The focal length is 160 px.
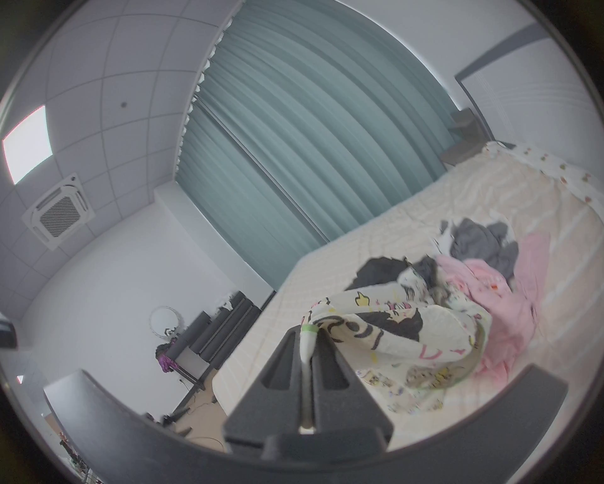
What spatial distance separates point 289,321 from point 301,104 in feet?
5.421

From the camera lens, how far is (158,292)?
2.006 meters

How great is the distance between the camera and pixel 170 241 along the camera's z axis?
2415mm

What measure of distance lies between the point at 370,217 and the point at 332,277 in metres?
0.816

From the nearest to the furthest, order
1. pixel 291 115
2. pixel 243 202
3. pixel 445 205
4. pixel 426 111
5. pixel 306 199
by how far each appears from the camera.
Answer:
pixel 445 205 → pixel 426 111 → pixel 291 115 → pixel 306 199 → pixel 243 202

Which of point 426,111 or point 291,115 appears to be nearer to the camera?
point 426,111

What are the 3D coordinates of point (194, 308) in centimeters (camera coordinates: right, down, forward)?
(-176.3, 109.1, 226.4)

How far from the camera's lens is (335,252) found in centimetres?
122.8

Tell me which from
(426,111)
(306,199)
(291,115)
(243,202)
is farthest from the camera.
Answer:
(243,202)

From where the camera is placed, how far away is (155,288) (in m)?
2.001

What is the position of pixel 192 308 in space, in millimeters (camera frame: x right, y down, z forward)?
(-1785, 1074, 2254)

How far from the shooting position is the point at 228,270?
8.527 ft

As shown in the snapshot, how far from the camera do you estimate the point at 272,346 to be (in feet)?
2.549

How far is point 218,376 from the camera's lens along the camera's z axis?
84.6 cm

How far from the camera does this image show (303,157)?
1.407m

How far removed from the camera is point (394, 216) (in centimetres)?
94.4

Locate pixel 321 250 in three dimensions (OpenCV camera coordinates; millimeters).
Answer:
(187, 78, 1517)

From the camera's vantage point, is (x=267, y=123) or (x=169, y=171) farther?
(x=169, y=171)

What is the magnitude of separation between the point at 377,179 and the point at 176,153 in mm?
2977

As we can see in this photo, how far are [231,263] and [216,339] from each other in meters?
1.250

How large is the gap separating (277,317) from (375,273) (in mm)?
774

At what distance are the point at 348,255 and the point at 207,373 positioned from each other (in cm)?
281.8

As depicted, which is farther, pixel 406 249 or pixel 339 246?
pixel 339 246
